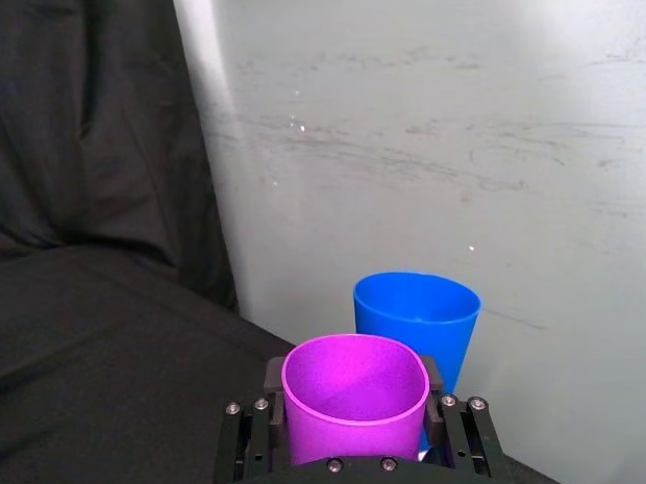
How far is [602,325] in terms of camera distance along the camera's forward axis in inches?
19.33

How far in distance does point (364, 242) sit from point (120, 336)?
1.305ft

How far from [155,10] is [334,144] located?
37.7cm

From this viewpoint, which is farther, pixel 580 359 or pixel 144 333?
pixel 580 359

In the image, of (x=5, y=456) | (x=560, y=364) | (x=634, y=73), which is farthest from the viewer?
(x=560, y=364)

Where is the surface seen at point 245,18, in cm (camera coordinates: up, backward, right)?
(39.5, -71.7, -13.7)

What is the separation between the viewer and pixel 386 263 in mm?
688

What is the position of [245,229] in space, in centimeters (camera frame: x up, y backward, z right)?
(2.9, -93.9, -17.8)

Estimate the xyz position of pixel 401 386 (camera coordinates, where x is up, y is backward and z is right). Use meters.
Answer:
(-0.057, -0.160, 0.031)

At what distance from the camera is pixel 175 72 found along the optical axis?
2.366 ft

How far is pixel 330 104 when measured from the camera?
0.654 m

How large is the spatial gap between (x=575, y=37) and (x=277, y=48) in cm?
44.9

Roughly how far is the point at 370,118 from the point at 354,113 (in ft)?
0.099

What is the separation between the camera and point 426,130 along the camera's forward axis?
55.8cm

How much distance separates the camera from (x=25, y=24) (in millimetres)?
568

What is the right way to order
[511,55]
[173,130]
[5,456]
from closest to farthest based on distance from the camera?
[5,456], [511,55], [173,130]

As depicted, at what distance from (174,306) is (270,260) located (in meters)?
0.388

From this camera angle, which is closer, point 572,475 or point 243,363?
point 243,363

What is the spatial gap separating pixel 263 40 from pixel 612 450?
2.651ft

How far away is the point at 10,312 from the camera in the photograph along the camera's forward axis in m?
0.534

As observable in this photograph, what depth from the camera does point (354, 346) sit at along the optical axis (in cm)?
16.7

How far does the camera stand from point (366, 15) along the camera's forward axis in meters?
0.561
